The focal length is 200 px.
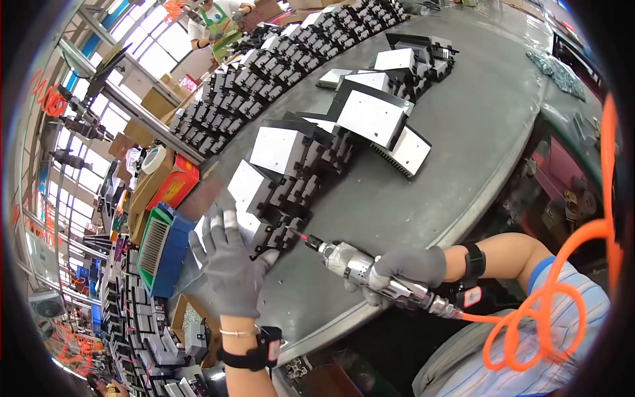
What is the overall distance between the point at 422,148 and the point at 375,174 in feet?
0.323

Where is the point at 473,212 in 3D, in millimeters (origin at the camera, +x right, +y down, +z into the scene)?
(259, 24, 264)

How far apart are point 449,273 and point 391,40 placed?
0.527 m

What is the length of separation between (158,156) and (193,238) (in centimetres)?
43.7

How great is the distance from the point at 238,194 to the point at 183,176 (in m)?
0.401

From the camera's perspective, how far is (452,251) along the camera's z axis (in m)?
0.213

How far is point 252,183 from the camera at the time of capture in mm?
306

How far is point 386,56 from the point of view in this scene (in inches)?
13.63

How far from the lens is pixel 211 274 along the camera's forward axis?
229 millimetres

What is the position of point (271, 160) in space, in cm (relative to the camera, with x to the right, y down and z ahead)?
(-6.6, -5.3, 28.3)

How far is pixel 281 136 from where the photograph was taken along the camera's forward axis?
27.5 cm

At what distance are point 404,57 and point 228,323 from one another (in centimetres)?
55.4

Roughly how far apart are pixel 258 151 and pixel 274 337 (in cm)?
28.6

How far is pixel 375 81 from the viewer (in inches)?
11.41

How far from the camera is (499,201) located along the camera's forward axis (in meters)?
0.663

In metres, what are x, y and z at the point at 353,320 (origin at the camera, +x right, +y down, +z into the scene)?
(0.057, 0.196, 0.280)

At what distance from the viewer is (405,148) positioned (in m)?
0.298

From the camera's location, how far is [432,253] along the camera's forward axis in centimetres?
20.2
